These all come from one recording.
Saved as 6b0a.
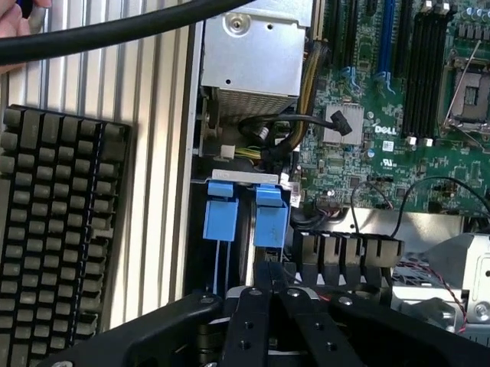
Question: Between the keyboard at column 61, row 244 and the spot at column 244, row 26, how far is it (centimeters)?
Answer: Approx. 28.2 centimeters.

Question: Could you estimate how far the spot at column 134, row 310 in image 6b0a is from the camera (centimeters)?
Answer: Approx. 36.0 centimeters.

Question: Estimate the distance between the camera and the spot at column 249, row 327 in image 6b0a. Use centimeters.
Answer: Approx. 8.6 centimeters.

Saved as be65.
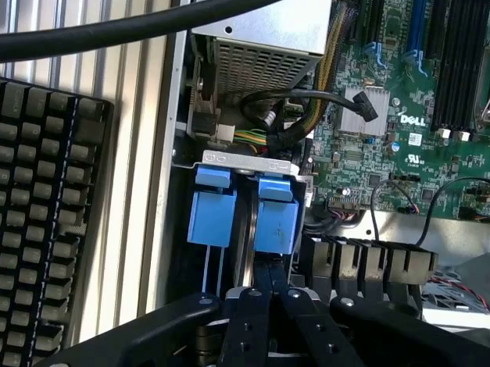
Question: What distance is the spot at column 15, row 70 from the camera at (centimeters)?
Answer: Approx. 28.7 centimeters.

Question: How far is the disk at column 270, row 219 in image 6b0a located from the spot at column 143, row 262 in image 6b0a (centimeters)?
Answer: Approx. 21.4 centimeters.

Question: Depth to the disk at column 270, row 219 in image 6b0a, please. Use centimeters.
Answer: Approx. 20.3 centimeters.

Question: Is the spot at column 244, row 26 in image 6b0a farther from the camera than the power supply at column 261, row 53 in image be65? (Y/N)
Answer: Y.

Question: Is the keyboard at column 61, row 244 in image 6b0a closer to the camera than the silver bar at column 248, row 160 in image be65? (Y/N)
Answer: N.

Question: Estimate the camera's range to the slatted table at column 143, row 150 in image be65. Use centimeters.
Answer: Approx. 30.0 centimeters.

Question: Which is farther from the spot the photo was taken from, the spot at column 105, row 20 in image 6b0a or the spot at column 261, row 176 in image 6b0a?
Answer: The spot at column 105, row 20 in image 6b0a.

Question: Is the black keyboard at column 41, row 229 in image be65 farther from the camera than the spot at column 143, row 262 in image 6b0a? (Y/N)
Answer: N.

